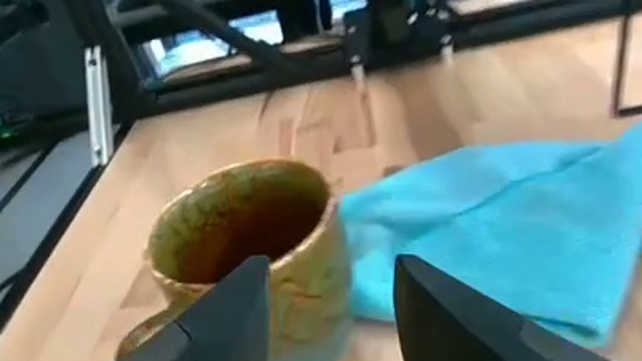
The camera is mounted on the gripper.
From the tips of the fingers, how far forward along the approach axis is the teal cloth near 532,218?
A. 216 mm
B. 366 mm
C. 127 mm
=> A.
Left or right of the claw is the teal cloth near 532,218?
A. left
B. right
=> B.
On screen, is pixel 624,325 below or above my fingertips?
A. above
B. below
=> B.
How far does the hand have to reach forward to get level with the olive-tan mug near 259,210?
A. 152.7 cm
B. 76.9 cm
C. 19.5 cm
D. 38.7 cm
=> C.
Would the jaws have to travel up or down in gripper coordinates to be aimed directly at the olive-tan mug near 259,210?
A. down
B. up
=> A.
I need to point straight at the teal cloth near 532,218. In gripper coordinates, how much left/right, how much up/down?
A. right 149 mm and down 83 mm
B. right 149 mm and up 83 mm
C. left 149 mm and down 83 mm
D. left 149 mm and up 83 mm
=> A.
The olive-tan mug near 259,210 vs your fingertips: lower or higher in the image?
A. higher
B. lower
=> A.
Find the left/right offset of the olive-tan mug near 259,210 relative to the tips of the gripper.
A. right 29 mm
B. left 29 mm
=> B.
